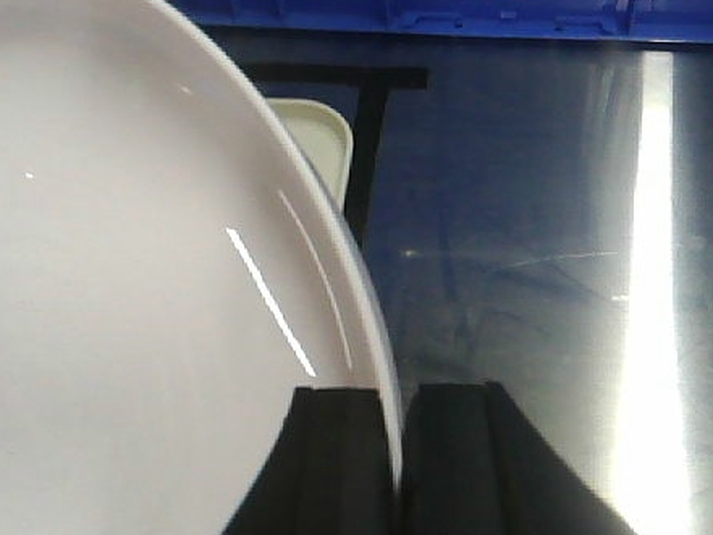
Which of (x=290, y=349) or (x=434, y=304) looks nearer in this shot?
(x=290, y=349)

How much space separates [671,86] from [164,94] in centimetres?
34.7

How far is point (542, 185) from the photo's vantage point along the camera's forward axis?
1.309 ft

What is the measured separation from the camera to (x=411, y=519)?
0.089 metres

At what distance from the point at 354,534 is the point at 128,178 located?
0.107 meters

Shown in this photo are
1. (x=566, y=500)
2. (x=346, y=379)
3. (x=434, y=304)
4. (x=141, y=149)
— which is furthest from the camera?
(x=434, y=304)

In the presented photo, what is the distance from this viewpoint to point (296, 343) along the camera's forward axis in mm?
154

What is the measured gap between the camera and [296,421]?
0.352ft

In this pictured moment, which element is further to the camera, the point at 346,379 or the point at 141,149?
the point at 141,149

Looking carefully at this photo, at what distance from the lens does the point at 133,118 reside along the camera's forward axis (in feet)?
0.543

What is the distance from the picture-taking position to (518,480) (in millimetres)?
88

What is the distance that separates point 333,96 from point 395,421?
367 mm

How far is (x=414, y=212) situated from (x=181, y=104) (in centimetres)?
24.8

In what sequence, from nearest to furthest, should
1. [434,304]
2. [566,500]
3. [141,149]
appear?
[566,500], [141,149], [434,304]

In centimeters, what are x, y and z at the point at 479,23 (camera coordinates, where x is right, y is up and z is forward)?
(7.1, 14.3, 46.0)

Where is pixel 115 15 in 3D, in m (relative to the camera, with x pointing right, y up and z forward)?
(-0.046, 0.049, 0.156)

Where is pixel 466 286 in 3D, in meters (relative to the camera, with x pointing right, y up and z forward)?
(0.051, -0.009, 0.370)

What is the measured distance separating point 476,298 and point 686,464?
4.37 inches

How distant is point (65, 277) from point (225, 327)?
40 millimetres

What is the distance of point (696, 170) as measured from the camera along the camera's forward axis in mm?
394

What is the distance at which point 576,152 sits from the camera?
0.409m

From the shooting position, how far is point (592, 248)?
1.229 feet
